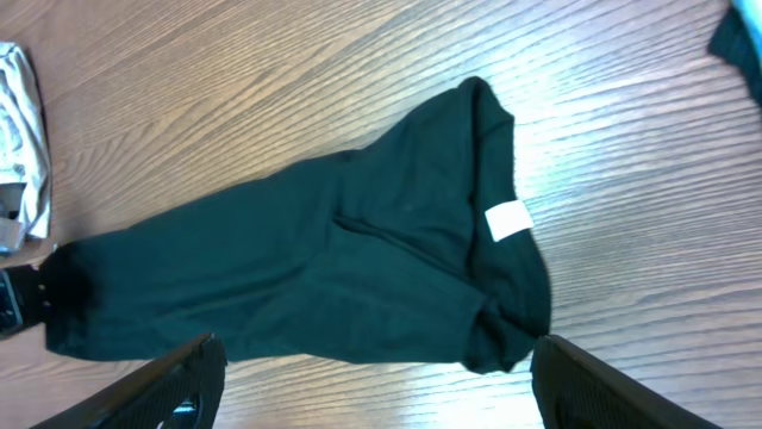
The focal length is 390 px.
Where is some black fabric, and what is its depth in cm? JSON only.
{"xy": [731, 45], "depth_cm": 26.4}
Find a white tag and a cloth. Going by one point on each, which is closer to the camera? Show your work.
White tag: at (508, 219), depth ≈ 32.0 cm
Cloth: at (25, 159), depth ≈ 53.9 cm
Comparison: 32.0 < 53.9
Closer: white tag
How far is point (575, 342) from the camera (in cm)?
31.6
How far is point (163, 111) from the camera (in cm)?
47.0
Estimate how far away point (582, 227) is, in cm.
30.9
